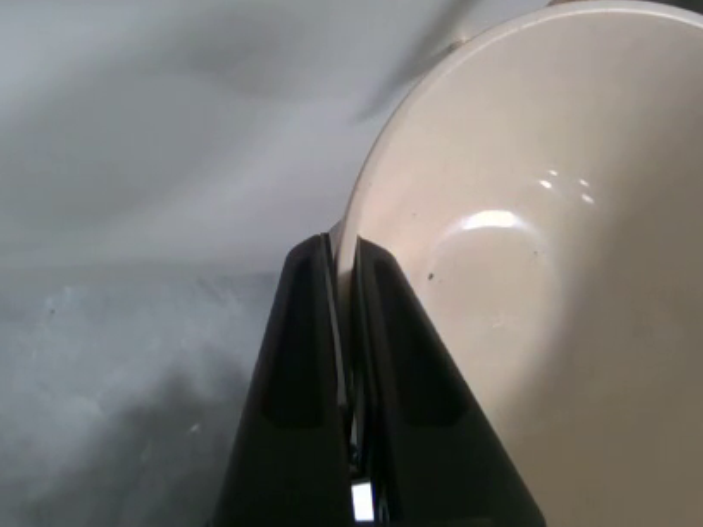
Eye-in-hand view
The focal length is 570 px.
How far away from the viewer does the bowl @ (593, 295) sit? (in millimetres)

Approx. 189 millimeters

What's the additional depth of the surface at (483, 240) compared with the surface at (607, 24)? (in millimetres)

Approx. 45 millimeters

How much distance separates the camera from the surface at (214, 322)? (in millimetres)

Approx. 749 millimeters

